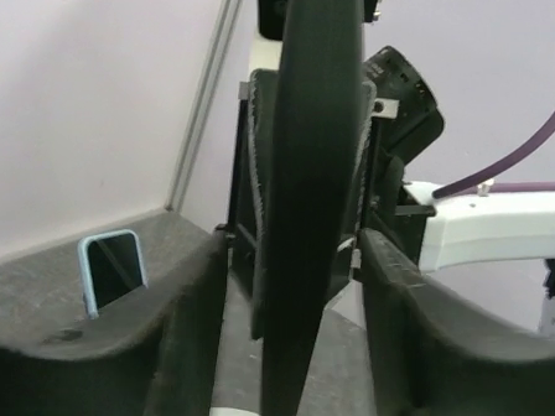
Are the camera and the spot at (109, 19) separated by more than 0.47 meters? Yep.
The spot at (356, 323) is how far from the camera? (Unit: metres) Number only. 0.919
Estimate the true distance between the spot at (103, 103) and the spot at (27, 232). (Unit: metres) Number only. 0.247
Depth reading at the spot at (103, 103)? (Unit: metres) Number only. 0.818
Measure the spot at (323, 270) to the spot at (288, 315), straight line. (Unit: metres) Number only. 0.017
